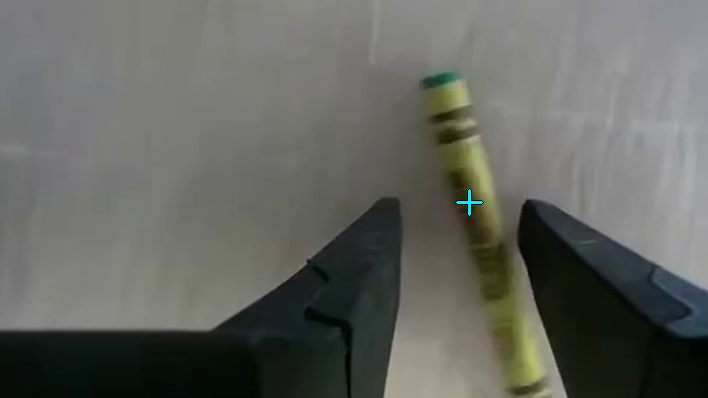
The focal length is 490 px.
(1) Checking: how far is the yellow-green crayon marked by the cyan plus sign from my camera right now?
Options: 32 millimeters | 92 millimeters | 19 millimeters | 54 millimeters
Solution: 92 millimeters
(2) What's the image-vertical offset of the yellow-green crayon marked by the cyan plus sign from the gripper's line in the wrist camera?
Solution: 14 millimeters up
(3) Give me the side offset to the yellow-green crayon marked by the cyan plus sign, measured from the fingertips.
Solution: 3 millimeters left
